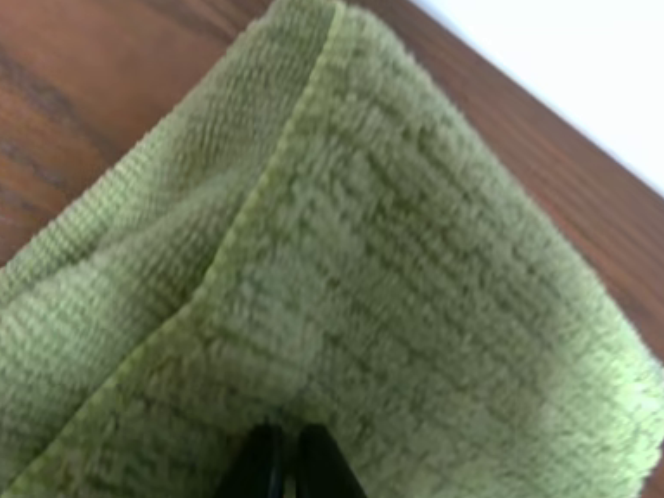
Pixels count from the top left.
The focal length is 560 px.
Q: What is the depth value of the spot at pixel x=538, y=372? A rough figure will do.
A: Close to 0.11 meters.
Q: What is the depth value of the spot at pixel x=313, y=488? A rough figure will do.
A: Close to 0.07 meters.
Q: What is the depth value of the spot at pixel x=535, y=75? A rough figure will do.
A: Close to 0.29 meters.
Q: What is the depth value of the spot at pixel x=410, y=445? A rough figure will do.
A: Close to 0.10 meters.
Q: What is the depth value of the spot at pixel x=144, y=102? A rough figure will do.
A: Close to 0.20 meters.
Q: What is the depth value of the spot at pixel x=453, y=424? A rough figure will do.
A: Close to 0.10 meters.
